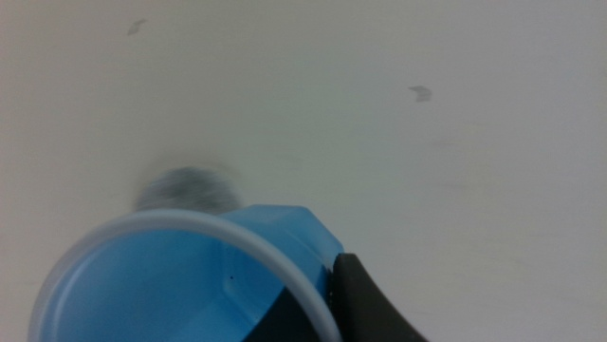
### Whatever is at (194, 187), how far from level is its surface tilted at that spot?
2°.

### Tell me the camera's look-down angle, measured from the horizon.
80°.

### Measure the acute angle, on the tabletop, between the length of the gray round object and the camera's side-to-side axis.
3°.

